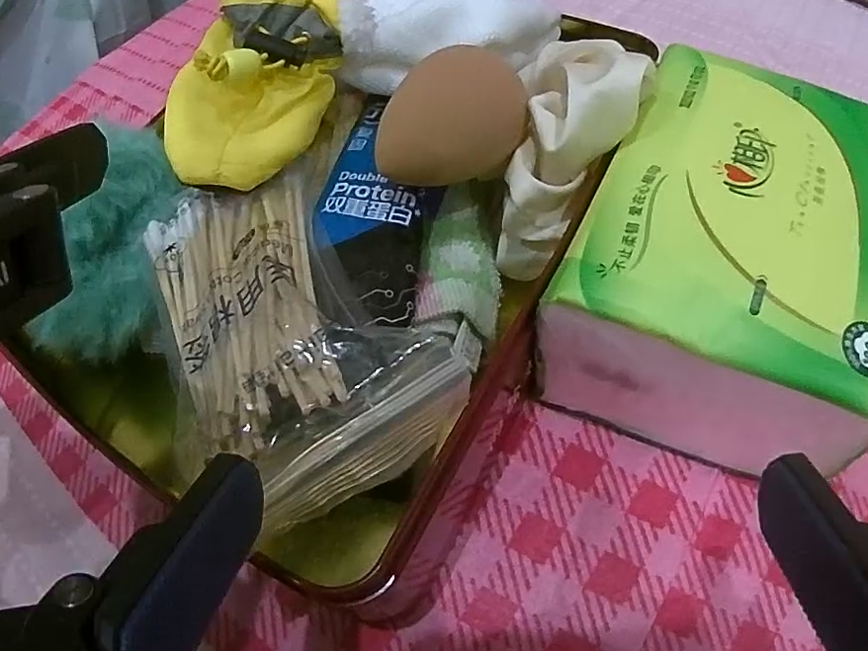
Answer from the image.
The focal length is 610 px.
Operator: Judging from the image, how far is the beige round ball at pixel (x=452, y=122) from the yellow pouch at pixel (x=243, y=113) (centimeters)?
Robot: 6 centimeters
Operator: Across, is the beige round ball bigger than 8.4 centimeters? (Y/N)
Robot: N
